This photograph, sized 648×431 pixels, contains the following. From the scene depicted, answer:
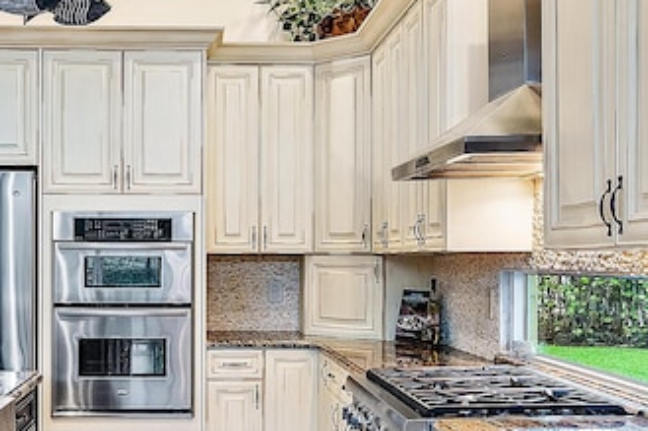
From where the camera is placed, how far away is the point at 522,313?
3566 millimetres

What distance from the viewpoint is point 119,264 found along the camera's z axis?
4228mm

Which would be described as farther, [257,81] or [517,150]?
[257,81]

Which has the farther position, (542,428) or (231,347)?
(231,347)

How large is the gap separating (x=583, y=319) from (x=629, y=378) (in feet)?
1.25

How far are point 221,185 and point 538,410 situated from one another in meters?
2.60

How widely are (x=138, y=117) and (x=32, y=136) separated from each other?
565 mm

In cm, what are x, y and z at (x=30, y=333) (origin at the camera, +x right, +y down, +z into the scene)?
(-149, 60, 406)

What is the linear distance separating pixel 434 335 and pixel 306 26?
188 cm

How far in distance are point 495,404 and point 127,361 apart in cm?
235

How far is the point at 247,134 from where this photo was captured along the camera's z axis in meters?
4.63

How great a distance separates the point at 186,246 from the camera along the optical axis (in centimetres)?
429

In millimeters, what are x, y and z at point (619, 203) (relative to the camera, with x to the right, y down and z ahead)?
(620, -22, 1877)

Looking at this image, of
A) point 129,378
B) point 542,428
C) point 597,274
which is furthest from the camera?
point 129,378

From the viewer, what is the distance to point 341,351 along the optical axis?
157 inches

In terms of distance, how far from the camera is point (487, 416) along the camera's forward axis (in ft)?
7.71

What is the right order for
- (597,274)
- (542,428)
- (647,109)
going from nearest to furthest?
1. (647,109)
2. (542,428)
3. (597,274)

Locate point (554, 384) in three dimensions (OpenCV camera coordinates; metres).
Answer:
(0.73, 0.54, 2.76)

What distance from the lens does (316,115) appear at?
4671 mm

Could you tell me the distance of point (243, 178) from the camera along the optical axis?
4.61 m

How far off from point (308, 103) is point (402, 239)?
119cm

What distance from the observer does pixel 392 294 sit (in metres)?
4.63

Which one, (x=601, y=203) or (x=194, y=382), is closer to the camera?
(x=601, y=203)
